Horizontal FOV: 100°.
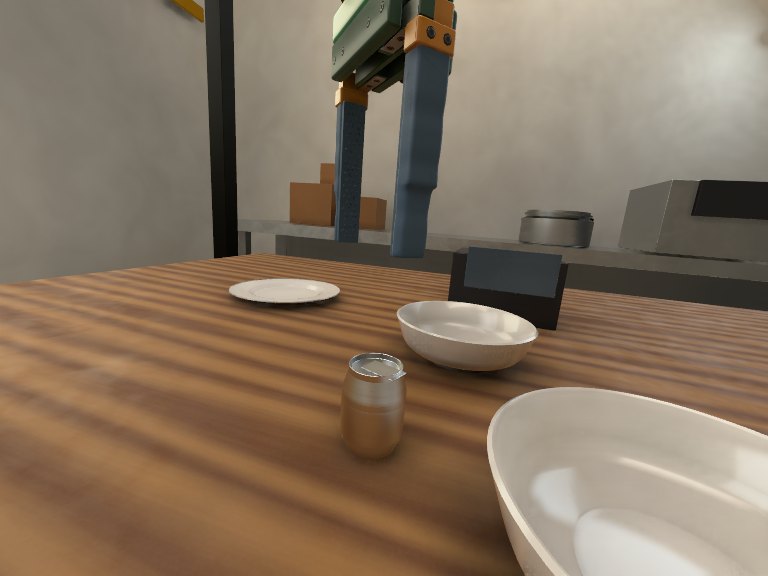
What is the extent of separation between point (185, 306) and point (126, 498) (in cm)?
34.9

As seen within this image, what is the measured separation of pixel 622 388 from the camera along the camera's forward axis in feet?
1.011

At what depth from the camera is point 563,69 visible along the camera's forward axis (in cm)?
195.7

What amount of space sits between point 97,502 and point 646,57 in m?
2.735

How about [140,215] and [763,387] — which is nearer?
[763,387]

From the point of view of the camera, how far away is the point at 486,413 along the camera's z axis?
0.250 meters

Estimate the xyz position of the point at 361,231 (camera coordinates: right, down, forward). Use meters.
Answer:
(-0.113, -0.283, 1.619)

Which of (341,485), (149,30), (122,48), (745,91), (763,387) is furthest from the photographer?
(149,30)

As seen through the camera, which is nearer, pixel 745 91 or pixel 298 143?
pixel 745 91

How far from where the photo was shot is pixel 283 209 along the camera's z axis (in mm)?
2674

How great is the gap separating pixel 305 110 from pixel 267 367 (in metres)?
2.646

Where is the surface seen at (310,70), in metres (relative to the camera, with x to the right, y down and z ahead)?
(-0.547, -1.619, 2.403)

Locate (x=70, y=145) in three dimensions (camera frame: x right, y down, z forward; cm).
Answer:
(-168.8, -76.7, 173.8)

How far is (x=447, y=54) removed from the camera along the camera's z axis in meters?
0.153

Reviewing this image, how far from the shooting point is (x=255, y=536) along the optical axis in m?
0.143

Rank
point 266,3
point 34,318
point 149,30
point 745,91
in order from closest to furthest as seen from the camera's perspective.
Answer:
point 34,318, point 745,91, point 149,30, point 266,3

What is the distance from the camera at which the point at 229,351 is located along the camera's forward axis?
1.067ft

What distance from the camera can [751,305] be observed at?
62.87 inches

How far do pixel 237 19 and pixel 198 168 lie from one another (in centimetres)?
118.7

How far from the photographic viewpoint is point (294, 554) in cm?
13.6

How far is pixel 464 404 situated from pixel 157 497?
204 millimetres

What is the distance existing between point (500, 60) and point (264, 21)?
178.1cm

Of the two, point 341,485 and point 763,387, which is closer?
point 341,485
